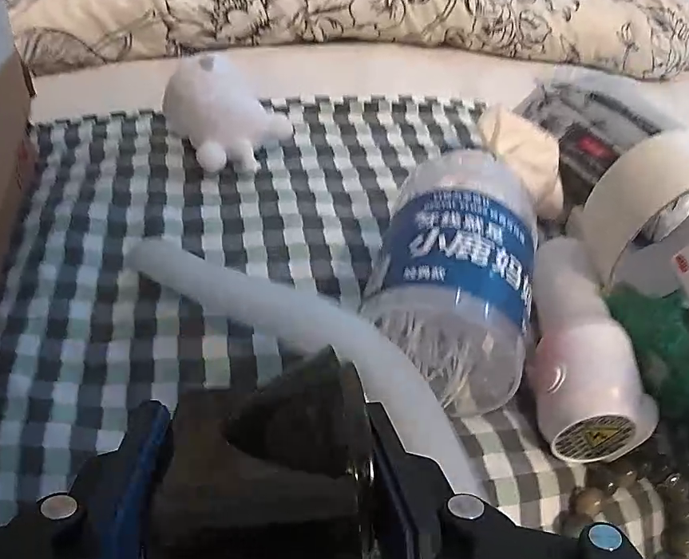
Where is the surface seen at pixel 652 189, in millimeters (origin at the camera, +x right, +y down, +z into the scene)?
(122, -35, 163)

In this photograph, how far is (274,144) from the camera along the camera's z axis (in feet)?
0.892

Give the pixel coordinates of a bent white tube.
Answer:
(278, 318)

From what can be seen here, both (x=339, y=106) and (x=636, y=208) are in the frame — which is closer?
(x=636, y=208)

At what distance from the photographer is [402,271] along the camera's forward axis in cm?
15.2

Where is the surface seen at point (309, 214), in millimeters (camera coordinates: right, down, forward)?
(-17, -31, 238)

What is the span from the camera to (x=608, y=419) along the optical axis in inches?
5.87

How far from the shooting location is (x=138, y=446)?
9.1 centimetres

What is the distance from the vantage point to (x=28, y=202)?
0.218m

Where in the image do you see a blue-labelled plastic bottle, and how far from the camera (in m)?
(453, 277), 0.146 m

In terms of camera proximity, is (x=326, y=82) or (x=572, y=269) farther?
(x=326, y=82)

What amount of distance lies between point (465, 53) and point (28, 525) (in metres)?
0.468

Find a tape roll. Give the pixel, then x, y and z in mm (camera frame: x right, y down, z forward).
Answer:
[654, 198], at (121, -31, 161)

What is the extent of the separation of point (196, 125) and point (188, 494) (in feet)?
0.690

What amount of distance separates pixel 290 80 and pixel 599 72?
1.158 ft

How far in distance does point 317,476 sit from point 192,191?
18.4 cm

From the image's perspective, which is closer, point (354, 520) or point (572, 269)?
point (354, 520)

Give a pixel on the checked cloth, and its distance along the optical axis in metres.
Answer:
[135, 189], 0.233 metres

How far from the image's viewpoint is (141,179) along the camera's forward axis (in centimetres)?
23.8

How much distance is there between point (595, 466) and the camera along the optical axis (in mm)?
166

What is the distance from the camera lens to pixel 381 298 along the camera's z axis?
0.151m
